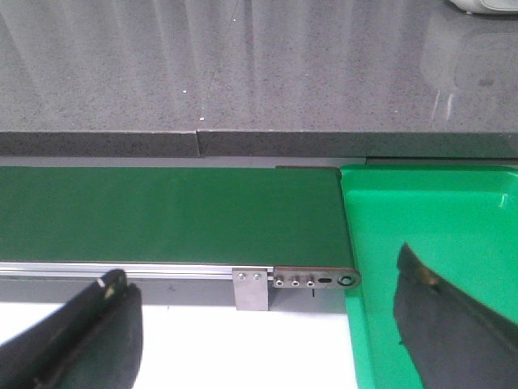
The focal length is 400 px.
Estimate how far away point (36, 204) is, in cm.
44.9
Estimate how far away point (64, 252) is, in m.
0.395
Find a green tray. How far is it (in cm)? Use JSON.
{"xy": [456, 214], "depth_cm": 51.6}
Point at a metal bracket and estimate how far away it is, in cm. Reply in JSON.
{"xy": [251, 281], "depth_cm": 38.5}
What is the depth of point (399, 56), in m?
0.680
